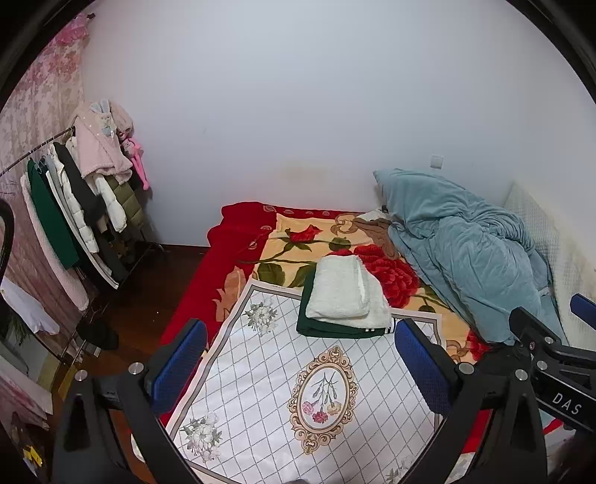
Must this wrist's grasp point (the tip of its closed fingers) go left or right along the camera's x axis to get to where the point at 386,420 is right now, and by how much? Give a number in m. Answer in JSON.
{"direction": "right", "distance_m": 0.274}

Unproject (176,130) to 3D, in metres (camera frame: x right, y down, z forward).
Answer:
(-0.816, -0.806, 1.184)

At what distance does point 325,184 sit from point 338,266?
2.179 ft

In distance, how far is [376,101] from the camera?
98.7 cm

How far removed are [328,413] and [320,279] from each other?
1.577 ft

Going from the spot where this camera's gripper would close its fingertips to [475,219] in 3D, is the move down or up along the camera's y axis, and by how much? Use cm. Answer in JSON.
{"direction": "up", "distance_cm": 20.1}

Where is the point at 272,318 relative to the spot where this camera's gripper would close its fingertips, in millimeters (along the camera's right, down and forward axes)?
(-107, 216, 710)

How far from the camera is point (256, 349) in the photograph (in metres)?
0.74

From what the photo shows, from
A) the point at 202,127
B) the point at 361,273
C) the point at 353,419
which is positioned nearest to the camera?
the point at 353,419

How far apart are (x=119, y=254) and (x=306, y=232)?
1.75 metres

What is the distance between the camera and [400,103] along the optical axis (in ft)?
3.18

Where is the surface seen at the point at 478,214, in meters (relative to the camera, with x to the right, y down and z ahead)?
(0.919, -0.196, 0.903)

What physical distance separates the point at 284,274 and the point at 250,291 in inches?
7.32

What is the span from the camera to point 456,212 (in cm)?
93.0

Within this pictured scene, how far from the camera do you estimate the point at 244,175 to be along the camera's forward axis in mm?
1370

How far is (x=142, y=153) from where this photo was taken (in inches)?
50.99

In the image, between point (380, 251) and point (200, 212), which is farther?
point (200, 212)

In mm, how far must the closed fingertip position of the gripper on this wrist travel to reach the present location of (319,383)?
658

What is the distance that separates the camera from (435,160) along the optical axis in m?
1.14

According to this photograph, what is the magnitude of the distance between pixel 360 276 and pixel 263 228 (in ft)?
2.24

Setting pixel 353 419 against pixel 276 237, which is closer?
pixel 353 419

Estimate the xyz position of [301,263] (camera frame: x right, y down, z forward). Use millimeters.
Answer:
(4, 55, 1107)

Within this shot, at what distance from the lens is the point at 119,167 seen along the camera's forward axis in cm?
101.6

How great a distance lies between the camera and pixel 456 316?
827mm

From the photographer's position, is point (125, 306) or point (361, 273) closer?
point (361, 273)

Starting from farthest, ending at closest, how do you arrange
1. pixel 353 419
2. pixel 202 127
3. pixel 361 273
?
pixel 202 127
pixel 361 273
pixel 353 419

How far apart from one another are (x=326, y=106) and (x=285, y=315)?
3.512 feet
